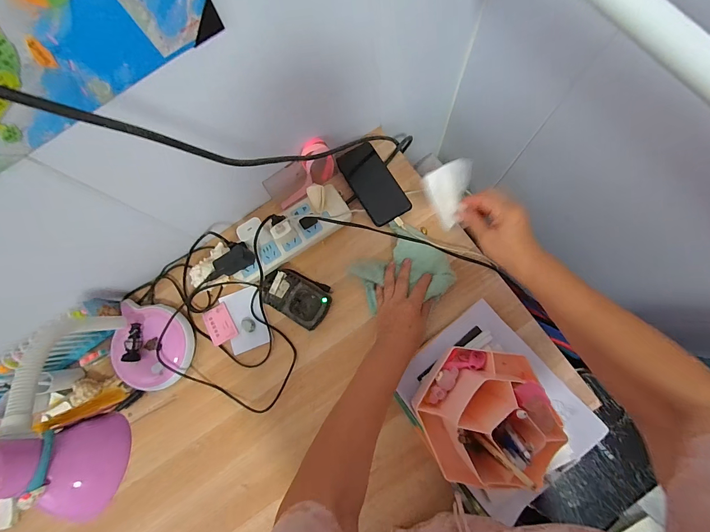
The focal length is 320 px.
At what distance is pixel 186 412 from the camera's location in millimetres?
557

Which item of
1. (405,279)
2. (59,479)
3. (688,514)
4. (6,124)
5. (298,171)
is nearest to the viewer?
(688,514)

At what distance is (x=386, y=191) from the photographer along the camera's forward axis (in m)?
0.58

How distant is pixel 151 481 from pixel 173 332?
0.828 ft

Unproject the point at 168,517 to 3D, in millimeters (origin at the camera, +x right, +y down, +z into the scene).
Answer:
(-307, 416, 535)

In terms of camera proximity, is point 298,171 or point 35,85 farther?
point 298,171

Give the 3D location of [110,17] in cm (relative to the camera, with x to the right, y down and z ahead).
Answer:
(-18.9, -19.2, 25.0)

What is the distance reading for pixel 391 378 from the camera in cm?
43.5

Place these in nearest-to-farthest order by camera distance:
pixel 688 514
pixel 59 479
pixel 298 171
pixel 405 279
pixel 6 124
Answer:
pixel 688 514
pixel 6 124
pixel 59 479
pixel 405 279
pixel 298 171

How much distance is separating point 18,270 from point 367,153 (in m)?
0.69

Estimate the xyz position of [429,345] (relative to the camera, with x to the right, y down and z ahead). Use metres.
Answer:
(0.125, 0.133, 0.542)

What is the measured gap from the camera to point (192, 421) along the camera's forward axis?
555mm

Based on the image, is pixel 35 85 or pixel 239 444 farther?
pixel 239 444

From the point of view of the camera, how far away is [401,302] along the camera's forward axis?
50.4 centimetres

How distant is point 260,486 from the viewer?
1.737ft

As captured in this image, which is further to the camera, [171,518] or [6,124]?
[171,518]

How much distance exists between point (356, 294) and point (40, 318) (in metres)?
0.69

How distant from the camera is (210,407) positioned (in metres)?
0.55

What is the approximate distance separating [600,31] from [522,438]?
0.49m

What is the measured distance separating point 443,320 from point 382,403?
7.54 inches

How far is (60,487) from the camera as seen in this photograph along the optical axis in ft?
1.13

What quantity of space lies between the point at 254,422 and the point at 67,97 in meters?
0.49

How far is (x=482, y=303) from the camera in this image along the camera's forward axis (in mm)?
524
